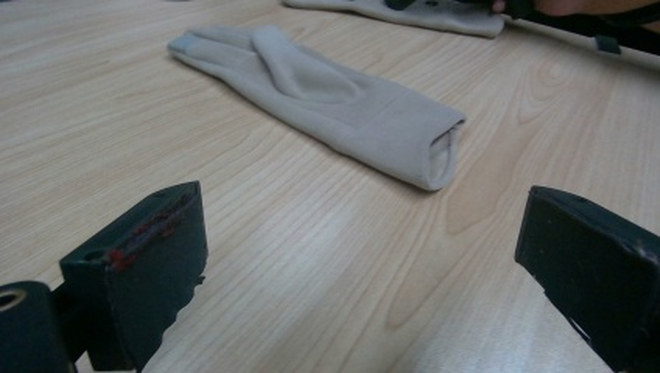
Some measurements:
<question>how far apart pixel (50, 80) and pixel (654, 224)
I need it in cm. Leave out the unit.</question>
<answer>39.0</answer>
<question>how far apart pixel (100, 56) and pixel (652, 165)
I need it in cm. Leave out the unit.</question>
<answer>40.7</answer>
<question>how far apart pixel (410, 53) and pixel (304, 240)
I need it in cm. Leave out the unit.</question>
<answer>23.3</answer>
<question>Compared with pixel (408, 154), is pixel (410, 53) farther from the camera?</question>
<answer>Yes.</answer>
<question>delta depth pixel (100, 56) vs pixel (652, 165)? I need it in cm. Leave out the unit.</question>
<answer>5.7</answer>
